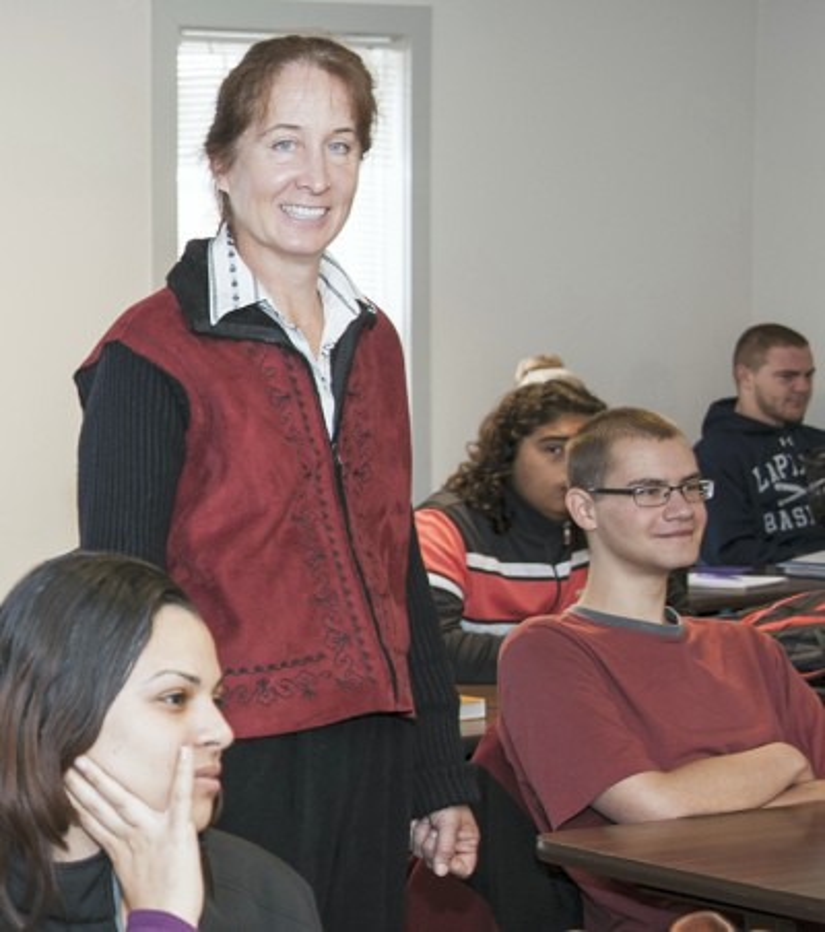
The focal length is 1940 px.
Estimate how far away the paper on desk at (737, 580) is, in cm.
527.7
